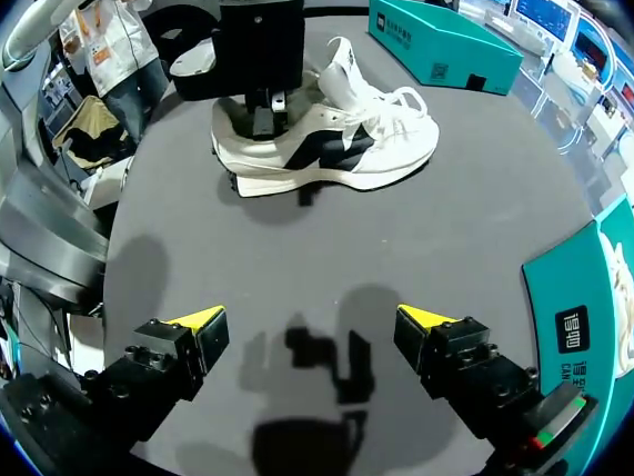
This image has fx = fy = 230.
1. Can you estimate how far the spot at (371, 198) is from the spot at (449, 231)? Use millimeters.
That's roughly 109 millimeters.
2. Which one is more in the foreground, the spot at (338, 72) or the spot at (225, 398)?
Going with the spot at (338, 72).
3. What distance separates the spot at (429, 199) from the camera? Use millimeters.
Close to 280 millimeters.
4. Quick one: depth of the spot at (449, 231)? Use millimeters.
261 millimeters, roughly.
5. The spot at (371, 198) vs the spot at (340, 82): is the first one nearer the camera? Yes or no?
no
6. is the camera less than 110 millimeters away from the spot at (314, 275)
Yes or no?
no
